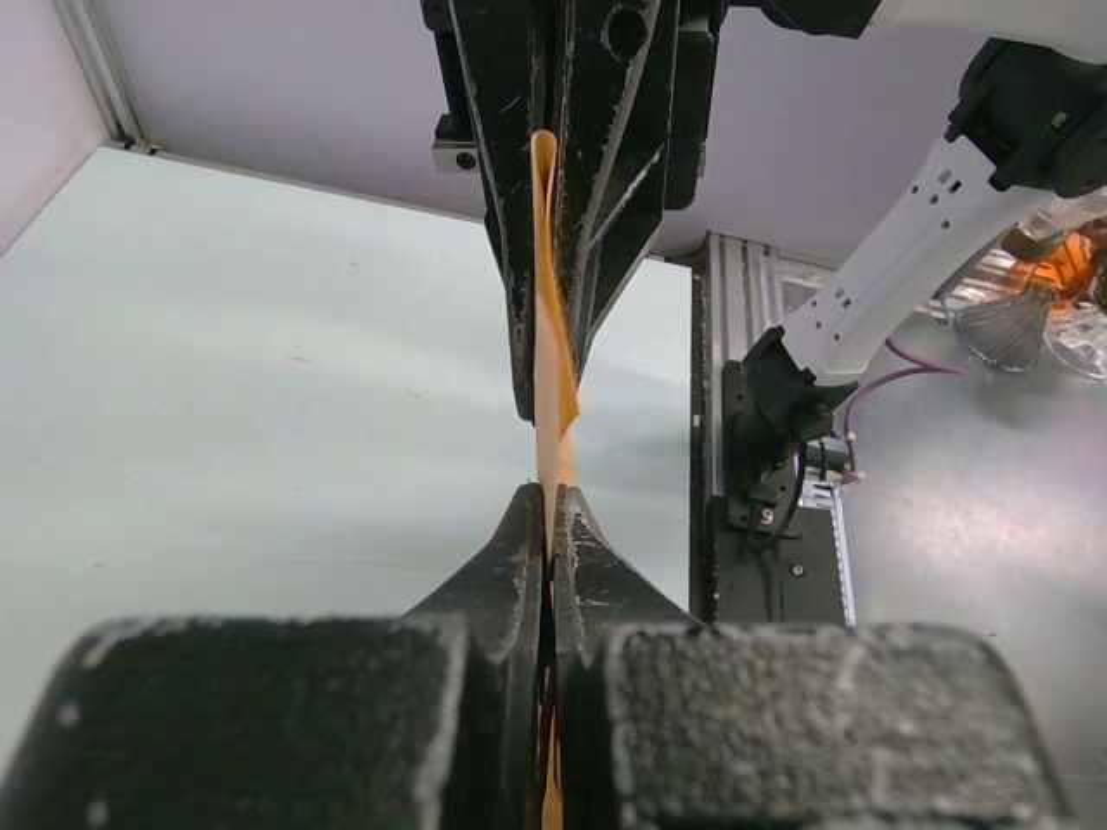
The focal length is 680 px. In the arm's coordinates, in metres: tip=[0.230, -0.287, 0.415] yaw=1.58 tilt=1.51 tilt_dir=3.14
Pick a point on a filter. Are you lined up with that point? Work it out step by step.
Filter: at (554, 355)
Where the gripper would land if it went straight down: (478, 777)
Offset right in the image ≈ -0.004 m
Offset up in the image ≈ 0.015 m
Image right, in the arm's axes = (cos(yaw), sin(yaw)) = (cos(1.58), sin(1.58)) = (-0.009, 1.000)
Image up, in the arm's axes = (-sin(yaw), cos(yaw)) = (-1.000, -0.009)
Move = offset right × image right + offset up × image up = -0.004 × (-0.009, 1.000) + 0.015 × (-1.000, -0.009) = (-0.015, -0.004) m
Goal = tip + move = (0.230, -0.287) + (-0.015, -0.004) = (0.215, -0.291) m
Length of the move = √((-0.015)² + (-0.004)²) = 0.016 m
Lined up (within 0.02 m)? 0.016 < 0.02, so yes
